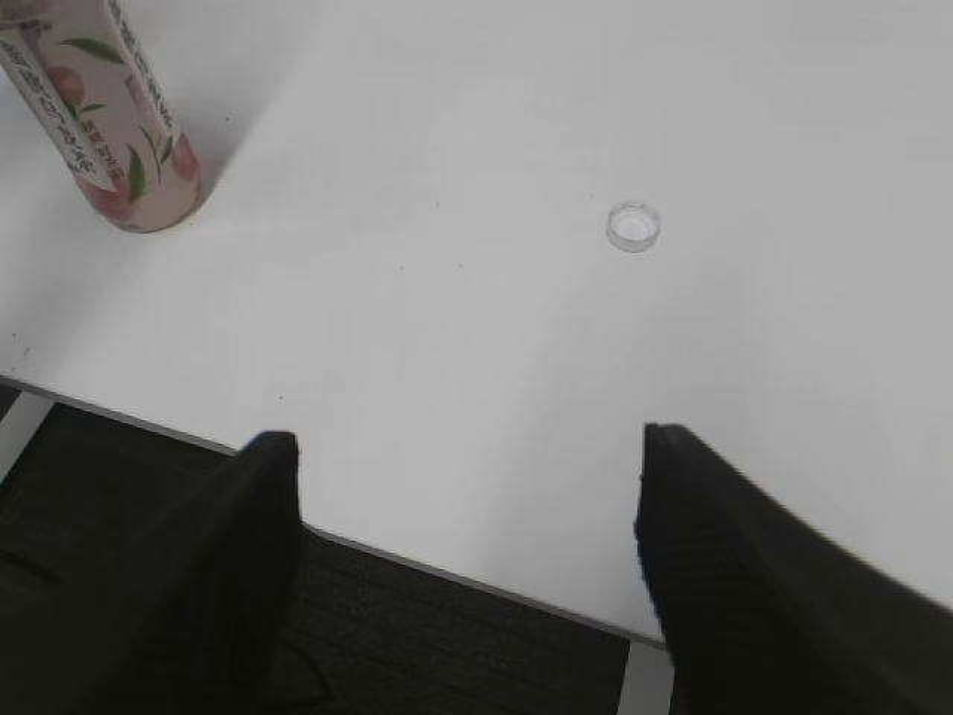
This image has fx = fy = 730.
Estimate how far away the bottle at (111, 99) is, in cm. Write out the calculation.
Real size ≈ 5.8 cm
Endpoints: (46, 133), (154, 78)
Size in the image = √((154 − 46)² + (133 − 78)²) = 121 px
Depth = focal length × real size ÷ size in the image = 730 × 5.8 ÷ 121 = 35.0 cm
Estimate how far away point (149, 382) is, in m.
0.381
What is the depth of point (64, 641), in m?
0.066
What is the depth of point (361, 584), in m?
1.153
